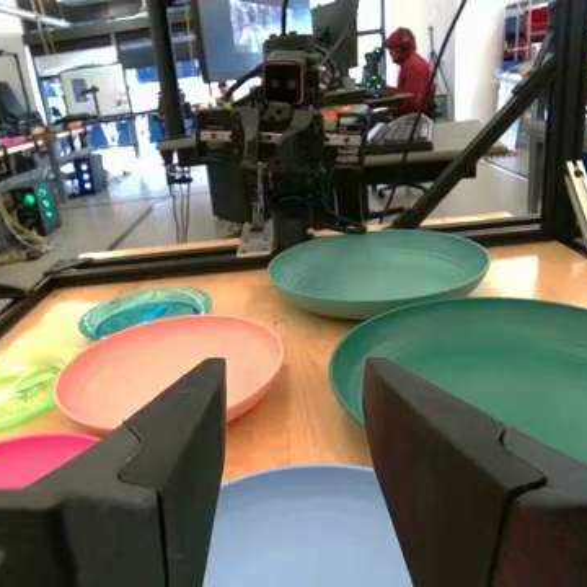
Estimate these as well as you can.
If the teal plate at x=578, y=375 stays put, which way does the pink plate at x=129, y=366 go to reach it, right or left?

Right

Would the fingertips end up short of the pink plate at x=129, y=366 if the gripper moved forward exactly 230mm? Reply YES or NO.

YES

